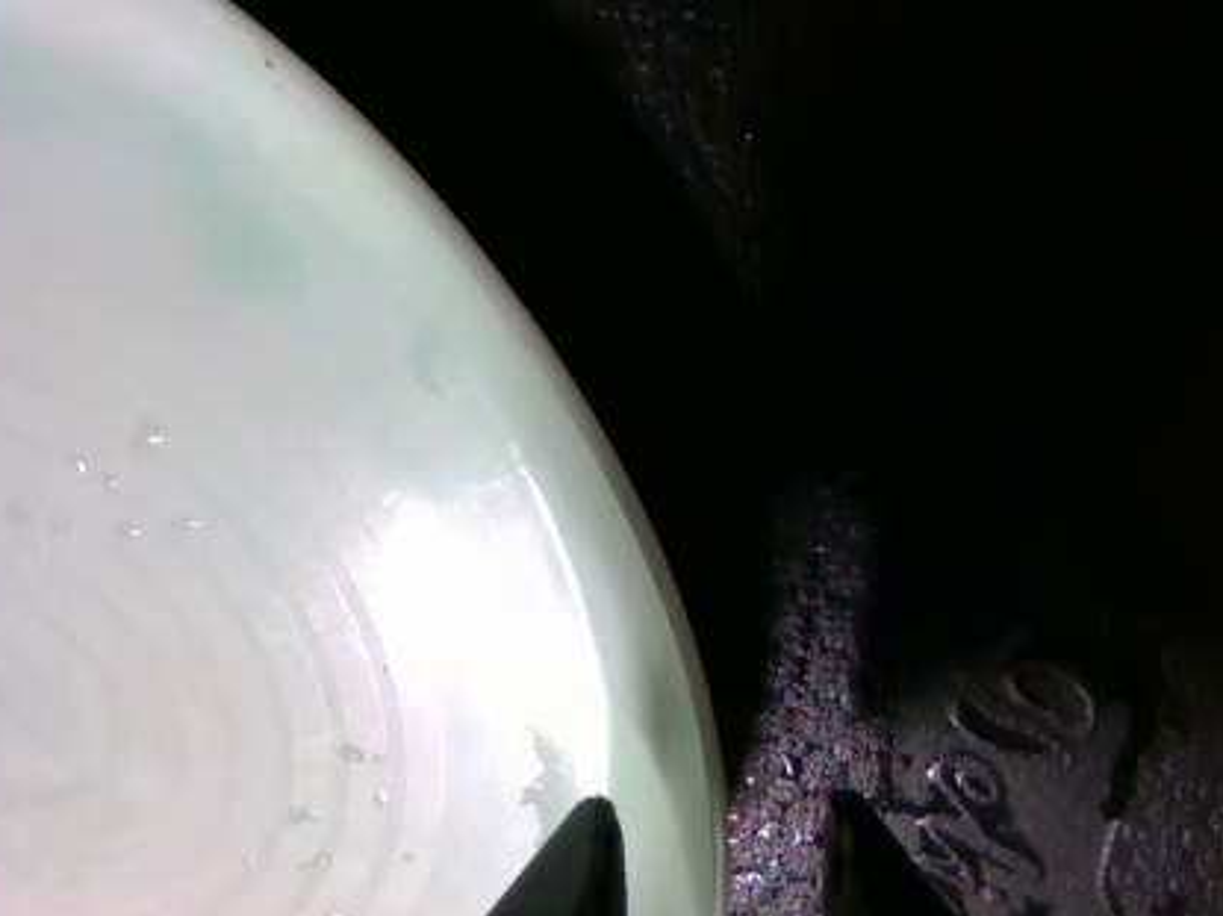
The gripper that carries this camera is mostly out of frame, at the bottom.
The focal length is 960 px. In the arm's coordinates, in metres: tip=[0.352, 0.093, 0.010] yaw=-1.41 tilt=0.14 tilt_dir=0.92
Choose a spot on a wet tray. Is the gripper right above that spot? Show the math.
Wet tray: at (1186, 443)
Where the gripper would land: (714, 805)
Error right in the image ≈ 0.043 m
Error up in the image ≈ 0.043 m
Image right, in the arm's axes = (cos(yaw), sin(yaw)) = (cos(-1.41), sin(-1.41)) = (0.160, -0.987)
Image up, in the arm's axes = (-sin(yaw), cos(yaw)) = (0.987, 0.160)
Move = error right · image right + error up · image up = 0.043 · (0.160, -0.987) + 0.043 · (0.987, 0.160) = (0.049, -0.036) m
Target = tip + move = (0.352, 0.093) + (0.049, -0.036) = (0.401, 0.057) m
Length of the move = √(0.049² + (-0.036)²) = 0.061 m
Lined up (within 0.02 m)? 0.061 ≥ 0.02, so no
